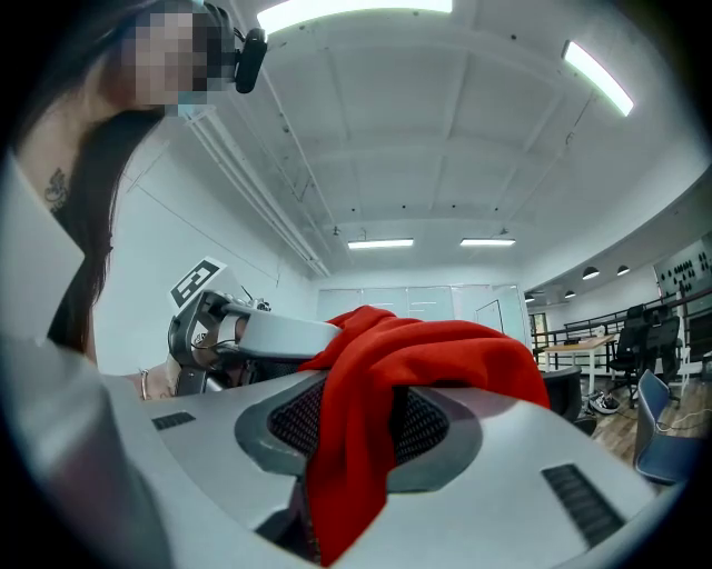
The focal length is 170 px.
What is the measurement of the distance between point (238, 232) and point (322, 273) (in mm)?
2351

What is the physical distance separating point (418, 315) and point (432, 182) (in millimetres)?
2937

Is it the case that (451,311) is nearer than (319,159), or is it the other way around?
(319,159)

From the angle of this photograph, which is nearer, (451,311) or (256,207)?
(256,207)

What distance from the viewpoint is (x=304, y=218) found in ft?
11.904

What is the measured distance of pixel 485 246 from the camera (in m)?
3.994

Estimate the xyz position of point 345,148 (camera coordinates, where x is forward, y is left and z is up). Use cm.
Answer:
(223.2, 20.7, 217.1)

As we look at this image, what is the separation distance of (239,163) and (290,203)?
189.3 centimetres

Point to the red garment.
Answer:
[367, 446]

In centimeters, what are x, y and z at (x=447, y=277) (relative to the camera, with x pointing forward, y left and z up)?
(410.0, -234.5, 19.4)

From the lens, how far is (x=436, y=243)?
13.748 ft

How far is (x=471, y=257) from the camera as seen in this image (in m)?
4.134

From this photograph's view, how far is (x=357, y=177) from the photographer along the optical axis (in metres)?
2.752

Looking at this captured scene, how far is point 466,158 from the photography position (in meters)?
2.162

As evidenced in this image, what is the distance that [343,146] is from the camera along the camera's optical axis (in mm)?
2200

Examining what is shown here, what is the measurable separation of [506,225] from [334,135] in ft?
13.845

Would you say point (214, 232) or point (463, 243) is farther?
point (463, 243)

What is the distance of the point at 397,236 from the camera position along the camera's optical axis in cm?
406.6
